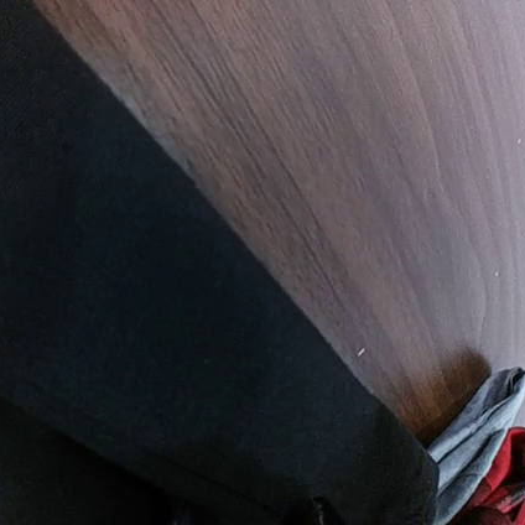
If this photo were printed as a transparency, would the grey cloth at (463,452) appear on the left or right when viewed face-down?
left
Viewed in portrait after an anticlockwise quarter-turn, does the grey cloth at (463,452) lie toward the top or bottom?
top
